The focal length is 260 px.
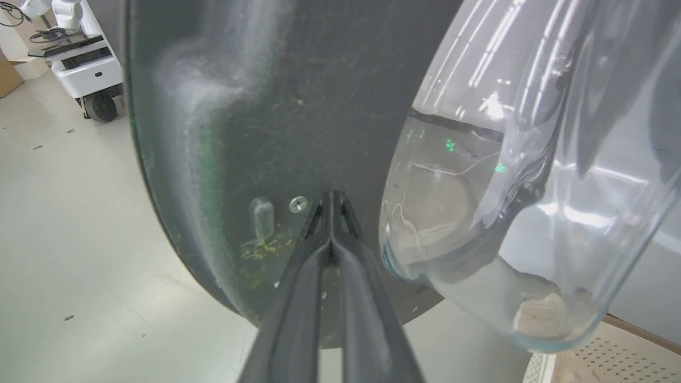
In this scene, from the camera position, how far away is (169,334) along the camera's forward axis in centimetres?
58.0

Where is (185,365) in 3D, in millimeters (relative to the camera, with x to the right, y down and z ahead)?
(-321, 381, 539)

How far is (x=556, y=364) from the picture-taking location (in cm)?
35.8

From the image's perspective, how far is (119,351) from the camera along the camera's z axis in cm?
55.4

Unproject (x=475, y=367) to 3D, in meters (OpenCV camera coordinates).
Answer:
(0.259, 0.340, 0.473)

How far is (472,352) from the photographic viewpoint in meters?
0.491

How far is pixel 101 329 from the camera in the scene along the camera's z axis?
575 mm

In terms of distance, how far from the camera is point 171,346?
56.3 cm

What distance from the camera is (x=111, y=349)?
1.811 feet

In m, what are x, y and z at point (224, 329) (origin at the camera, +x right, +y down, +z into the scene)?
(-0.258, 0.328, 0.589)

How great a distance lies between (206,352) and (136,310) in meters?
0.225

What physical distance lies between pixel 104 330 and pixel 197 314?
210 millimetres

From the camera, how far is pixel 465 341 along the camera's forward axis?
50.7cm

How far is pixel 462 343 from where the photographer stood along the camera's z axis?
50.6 centimetres
